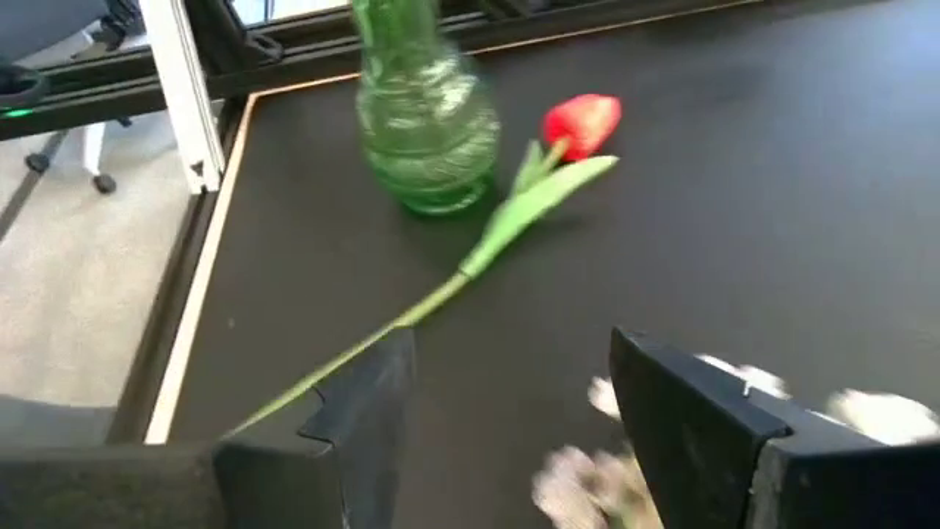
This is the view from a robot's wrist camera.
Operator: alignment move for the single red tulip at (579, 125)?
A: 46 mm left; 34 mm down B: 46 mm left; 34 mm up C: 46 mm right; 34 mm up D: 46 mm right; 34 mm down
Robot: C
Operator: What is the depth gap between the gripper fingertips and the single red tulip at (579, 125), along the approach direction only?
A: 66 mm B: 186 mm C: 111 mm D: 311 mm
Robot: B
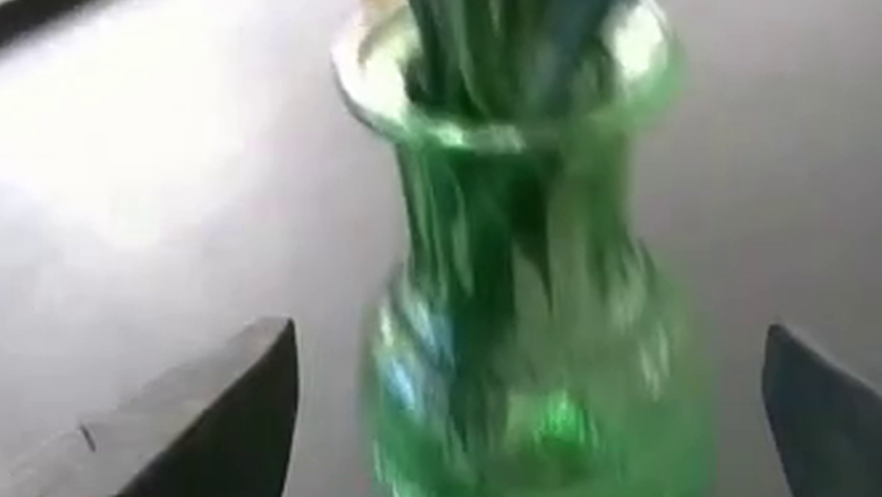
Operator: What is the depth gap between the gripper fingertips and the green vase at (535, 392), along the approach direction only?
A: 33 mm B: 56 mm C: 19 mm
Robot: A
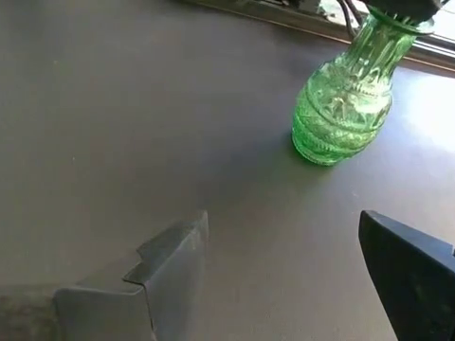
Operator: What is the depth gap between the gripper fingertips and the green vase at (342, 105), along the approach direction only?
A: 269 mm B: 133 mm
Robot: B
